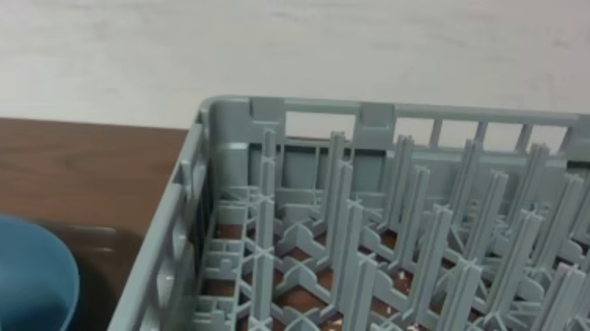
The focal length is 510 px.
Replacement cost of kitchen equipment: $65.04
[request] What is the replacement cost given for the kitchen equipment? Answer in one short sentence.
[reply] The replacement cost is $65.04.
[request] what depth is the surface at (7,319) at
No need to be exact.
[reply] 31 cm
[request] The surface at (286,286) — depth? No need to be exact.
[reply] 36 cm
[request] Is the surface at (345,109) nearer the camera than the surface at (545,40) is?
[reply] yes
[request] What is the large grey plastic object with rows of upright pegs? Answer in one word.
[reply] Rack
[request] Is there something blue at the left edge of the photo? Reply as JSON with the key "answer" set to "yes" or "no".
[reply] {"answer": "yes"}
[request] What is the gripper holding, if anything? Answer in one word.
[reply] Nothing
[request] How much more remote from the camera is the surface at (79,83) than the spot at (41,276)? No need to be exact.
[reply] 27 cm
